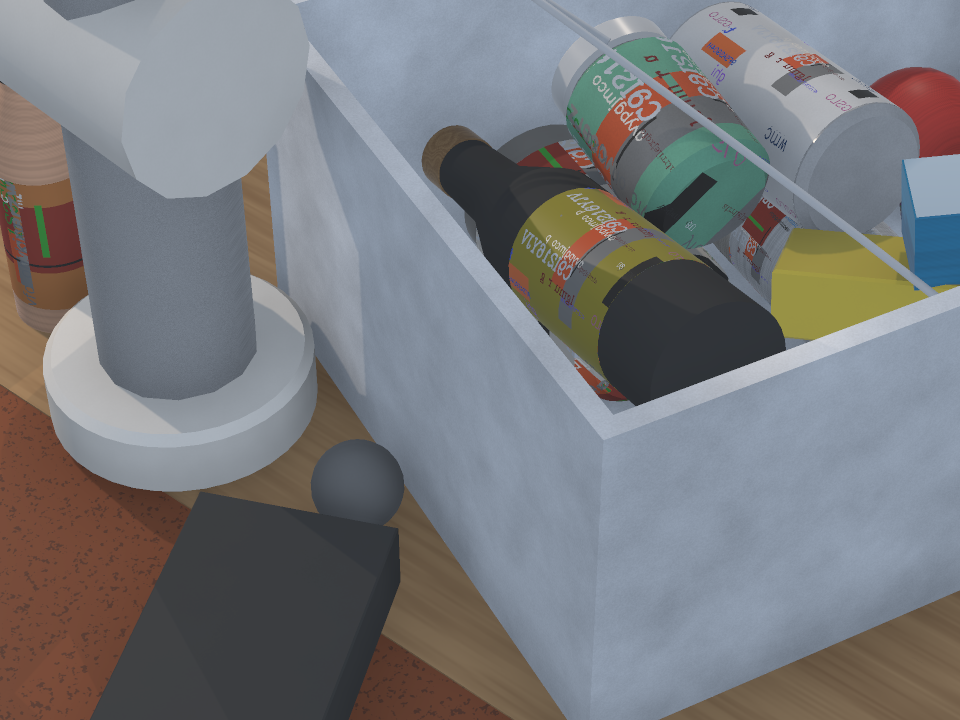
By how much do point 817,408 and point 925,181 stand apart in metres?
0.144

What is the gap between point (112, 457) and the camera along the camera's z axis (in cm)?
95.5

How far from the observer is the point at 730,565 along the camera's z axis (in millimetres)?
831

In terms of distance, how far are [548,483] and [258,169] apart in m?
0.383

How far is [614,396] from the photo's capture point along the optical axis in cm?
98.6

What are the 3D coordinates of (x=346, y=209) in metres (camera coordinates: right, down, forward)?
(-0.056, -0.063, 0.920)

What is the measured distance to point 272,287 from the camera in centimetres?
101.4

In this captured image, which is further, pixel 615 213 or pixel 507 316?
pixel 615 213

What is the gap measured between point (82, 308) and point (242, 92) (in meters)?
0.189

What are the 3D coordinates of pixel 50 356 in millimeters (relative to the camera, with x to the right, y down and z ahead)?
(-190, -2, 980)

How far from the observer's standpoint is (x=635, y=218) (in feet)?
2.916

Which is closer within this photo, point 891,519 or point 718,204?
point 891,519

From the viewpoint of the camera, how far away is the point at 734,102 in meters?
0.974

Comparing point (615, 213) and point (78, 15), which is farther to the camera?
point (615, 213)

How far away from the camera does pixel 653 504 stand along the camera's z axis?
784 millimetres

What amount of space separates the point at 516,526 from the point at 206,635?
12.8cm

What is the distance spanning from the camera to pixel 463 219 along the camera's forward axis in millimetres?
1070
